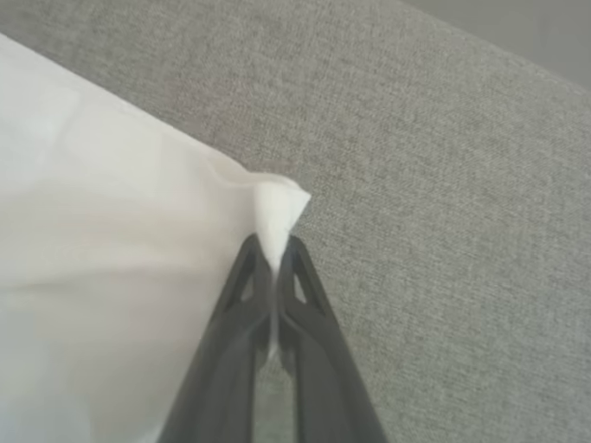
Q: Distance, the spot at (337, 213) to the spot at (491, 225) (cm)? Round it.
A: Estimated: 5cm.
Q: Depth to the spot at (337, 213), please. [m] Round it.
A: Roughly 0.12m from the viewpoint.
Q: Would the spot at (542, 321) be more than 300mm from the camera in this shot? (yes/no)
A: no
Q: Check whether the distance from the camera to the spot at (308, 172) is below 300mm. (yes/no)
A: yes
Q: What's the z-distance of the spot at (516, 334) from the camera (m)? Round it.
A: Its depth is about 0.13m.
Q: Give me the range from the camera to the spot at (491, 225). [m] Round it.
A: About 0.13m.
